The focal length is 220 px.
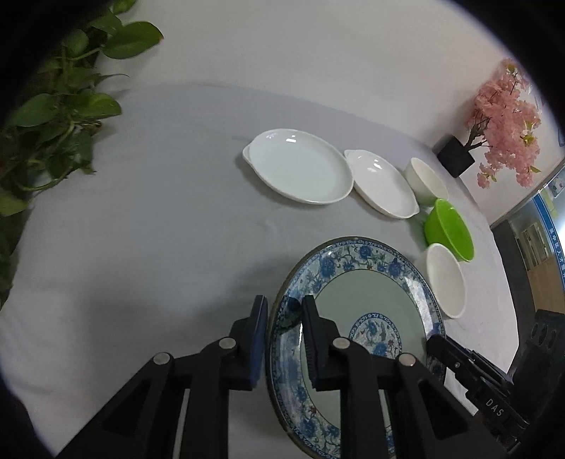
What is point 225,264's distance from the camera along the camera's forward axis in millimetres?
204

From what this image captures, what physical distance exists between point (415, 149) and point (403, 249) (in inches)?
17.29

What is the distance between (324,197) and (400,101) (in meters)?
0.452

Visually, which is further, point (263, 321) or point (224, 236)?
point (224, 236)

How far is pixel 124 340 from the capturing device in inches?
5.45

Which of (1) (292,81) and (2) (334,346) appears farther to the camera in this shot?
(1) (292,81)

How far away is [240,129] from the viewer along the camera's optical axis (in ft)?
1.022

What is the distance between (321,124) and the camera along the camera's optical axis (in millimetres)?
399

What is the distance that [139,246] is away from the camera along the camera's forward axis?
18.2 centimetres

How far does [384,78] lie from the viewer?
37.8cm

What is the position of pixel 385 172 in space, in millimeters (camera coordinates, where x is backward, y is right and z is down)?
(-381, 203, -140)

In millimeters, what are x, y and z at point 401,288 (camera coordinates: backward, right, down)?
(-171, 105, 40)

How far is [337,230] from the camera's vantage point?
26.9cm

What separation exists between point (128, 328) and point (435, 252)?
0.369 metres

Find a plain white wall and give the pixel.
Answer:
(317, 53)

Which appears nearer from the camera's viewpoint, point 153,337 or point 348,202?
point 153,337

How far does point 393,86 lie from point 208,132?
0.480m

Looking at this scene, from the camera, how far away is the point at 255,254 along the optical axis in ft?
0.719

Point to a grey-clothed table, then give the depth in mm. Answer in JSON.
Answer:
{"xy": [148, 226], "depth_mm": 195}
